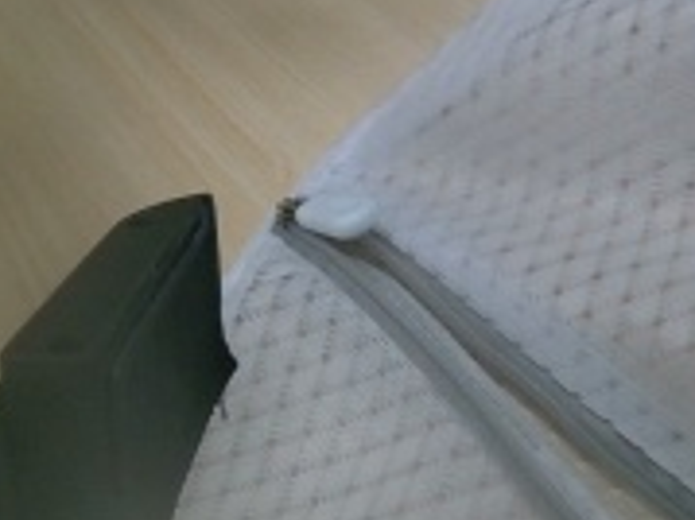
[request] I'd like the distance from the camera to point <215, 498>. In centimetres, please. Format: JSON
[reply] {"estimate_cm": 17.1}
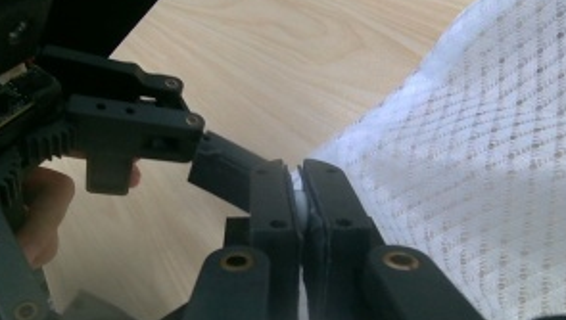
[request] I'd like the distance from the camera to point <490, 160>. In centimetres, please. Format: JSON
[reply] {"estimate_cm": 16.6}
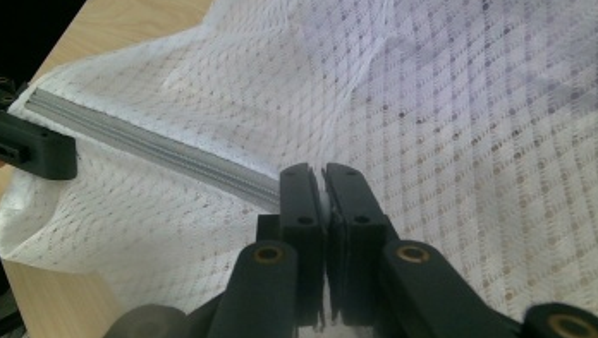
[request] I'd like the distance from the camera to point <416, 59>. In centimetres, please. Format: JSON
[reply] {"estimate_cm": 15.7}
